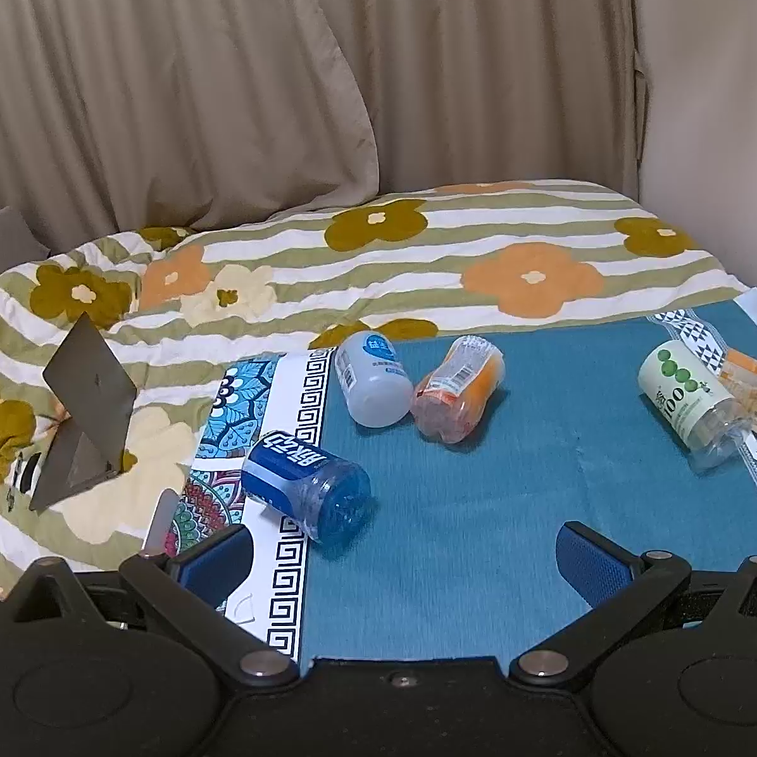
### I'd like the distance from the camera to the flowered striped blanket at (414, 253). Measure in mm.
~1035 mm

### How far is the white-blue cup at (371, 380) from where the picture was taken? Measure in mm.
~404 mm

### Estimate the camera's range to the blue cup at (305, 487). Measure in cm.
~33.0 cm

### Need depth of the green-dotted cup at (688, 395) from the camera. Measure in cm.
~34.8 cm

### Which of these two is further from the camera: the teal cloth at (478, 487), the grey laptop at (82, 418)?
the grey laptop

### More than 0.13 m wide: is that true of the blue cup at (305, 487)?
no

